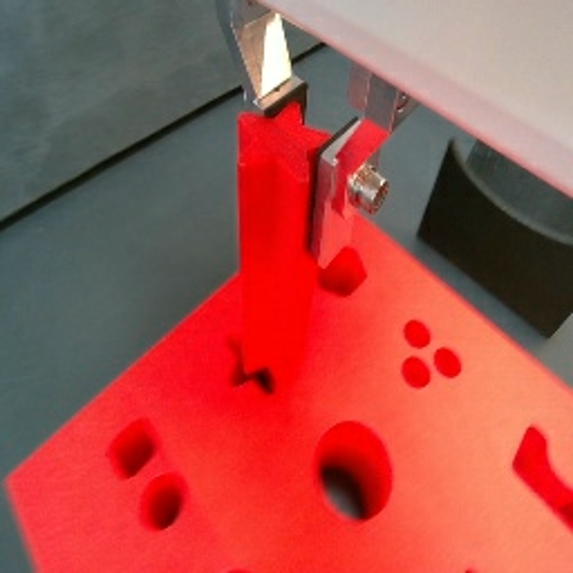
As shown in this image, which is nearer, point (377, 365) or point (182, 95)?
point (377, 365)

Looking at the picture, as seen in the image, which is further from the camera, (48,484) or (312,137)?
(48,484)

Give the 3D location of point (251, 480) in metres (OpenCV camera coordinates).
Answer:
(-0.013, 0.065, 0.159)

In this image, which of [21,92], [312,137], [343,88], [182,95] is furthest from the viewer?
[343,88]

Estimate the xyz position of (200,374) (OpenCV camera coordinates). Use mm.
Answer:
(-42, 34, 183)

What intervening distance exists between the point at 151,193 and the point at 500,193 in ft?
1.068

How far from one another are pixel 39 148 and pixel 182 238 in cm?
14.2

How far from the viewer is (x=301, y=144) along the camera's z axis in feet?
0.393

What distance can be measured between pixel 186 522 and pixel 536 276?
26.1cm

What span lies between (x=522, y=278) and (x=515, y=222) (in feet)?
0.115

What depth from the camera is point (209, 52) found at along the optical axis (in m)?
0.387

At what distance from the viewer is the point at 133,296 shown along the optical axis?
0.266 m

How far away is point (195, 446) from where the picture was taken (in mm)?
165

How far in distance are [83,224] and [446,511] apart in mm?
306

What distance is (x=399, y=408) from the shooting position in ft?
0.588

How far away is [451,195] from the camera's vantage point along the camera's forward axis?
0.901 ft

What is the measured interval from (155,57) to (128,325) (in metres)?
0.224

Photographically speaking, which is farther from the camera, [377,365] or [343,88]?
[343,88]

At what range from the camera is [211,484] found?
15.7cm

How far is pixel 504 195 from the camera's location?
32.3 cm

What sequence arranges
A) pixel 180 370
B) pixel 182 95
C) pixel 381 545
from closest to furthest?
pixel 381 545 < pixel 180 370 < pixel 182 95

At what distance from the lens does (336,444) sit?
187 mm

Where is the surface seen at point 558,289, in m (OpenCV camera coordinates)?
(0.196, 0.000, 0.244)
